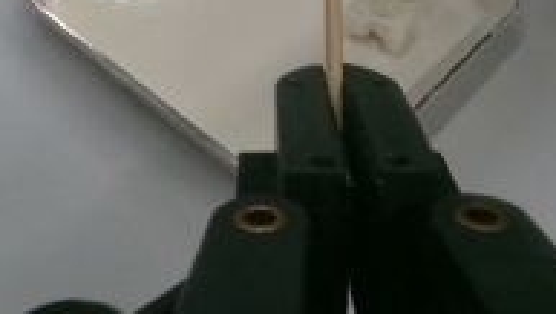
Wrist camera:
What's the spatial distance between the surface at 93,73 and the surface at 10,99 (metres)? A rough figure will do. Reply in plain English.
I get 0.03 metres.
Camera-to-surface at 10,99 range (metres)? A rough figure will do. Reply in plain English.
It's roughly 0.20 metres from the lens.
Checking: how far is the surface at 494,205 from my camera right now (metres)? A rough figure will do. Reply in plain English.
Close to 0.07 metres.
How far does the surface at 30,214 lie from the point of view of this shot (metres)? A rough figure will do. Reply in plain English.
Roughly 0.18 metres.
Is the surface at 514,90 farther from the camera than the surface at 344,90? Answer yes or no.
yes
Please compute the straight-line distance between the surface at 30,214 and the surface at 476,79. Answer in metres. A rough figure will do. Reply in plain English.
Close to 0.16 metres.
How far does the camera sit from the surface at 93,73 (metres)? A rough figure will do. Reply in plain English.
It's 0.21 metres away.
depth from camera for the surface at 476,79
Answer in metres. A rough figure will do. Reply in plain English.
The camera is 0.23 metres from the surface at 476,79.
